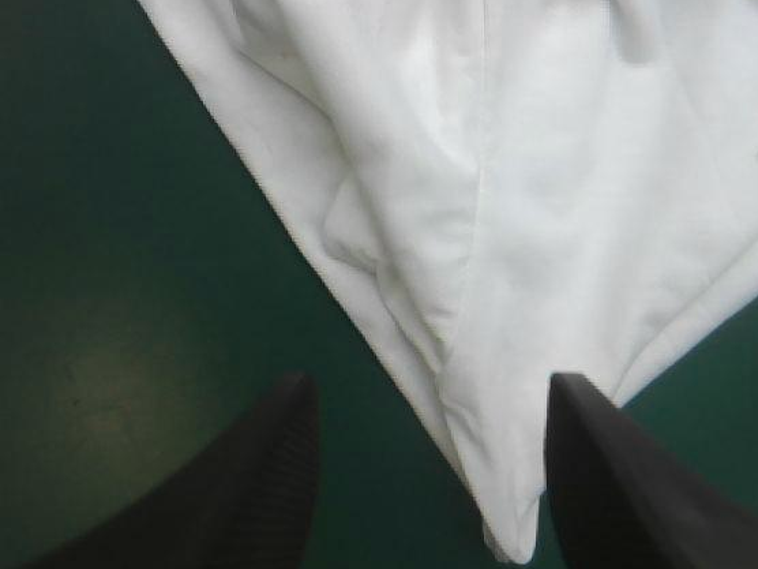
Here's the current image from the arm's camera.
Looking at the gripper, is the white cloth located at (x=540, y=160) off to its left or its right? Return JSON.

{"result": "right"}

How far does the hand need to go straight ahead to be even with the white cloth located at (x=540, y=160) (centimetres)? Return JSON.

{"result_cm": 15}

